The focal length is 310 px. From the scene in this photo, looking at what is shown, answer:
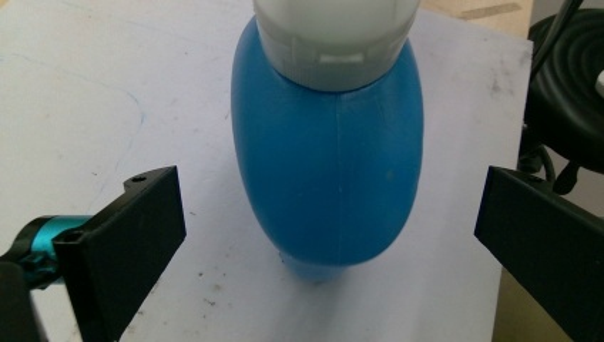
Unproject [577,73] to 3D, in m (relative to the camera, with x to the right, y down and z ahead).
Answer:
(0.422, -0.150, 0.471)

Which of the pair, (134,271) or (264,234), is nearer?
(134,271)

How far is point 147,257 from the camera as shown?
77 millimetres

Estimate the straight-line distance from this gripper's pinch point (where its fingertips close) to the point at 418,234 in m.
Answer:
0.14

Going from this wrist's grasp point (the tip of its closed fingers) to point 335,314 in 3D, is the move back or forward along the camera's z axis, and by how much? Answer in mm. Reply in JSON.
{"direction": "forward", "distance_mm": 94}

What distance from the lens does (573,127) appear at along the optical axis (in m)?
0.47

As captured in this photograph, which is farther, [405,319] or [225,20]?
[225,20]

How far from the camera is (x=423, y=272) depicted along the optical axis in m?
0.22

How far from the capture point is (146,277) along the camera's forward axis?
0.251 ft

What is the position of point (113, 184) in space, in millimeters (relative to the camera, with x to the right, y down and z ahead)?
(-147, 11, 239)

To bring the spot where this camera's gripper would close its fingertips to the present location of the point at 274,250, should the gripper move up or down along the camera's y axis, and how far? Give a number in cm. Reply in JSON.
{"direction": "down", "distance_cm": 4.9}

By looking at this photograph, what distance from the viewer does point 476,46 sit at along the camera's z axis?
0.29 m

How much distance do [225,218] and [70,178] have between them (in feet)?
0.42

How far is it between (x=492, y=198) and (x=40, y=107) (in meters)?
0.34

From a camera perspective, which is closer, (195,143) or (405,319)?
(405,319)

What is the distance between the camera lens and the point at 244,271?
0.22m

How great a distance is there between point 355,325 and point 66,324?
19.2cm

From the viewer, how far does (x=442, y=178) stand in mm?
243

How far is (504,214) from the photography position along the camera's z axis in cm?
8.7

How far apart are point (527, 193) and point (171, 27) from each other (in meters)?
0.32

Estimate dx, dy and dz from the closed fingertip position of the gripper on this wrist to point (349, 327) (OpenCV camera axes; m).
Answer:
(0.022, 0.096, 0.091)

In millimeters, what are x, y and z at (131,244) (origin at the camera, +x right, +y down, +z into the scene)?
(-39, 17, 71)

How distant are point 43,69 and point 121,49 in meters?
0.07

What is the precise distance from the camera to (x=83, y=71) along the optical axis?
27.8 cm

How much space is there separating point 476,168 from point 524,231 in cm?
18.6

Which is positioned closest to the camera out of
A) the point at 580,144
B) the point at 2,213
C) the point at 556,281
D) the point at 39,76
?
the point at 556,281

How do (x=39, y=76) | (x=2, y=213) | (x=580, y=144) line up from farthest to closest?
(x=580, y=144) > (x=39, y=76) > (x=2, y=213)
